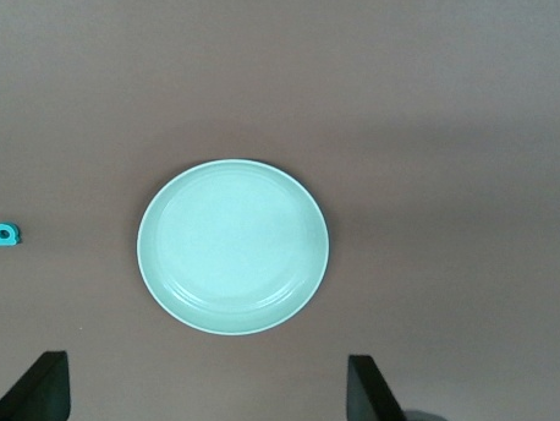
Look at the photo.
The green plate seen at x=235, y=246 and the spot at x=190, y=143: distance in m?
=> 0.121 metres
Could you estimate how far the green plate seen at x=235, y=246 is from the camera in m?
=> 0.511 metres
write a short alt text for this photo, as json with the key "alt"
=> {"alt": "a mint green plate on a plain greyish-brown surface, with dark gripper tips at the bottom edge"}
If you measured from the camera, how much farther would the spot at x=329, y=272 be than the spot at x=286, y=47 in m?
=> 0.085 metres
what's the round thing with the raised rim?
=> it's a plate.
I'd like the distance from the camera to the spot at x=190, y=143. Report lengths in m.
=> 0.473 metres
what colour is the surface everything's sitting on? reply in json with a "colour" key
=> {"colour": "greyish brown"}
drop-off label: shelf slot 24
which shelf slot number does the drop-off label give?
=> the label gives shelf slot 24.
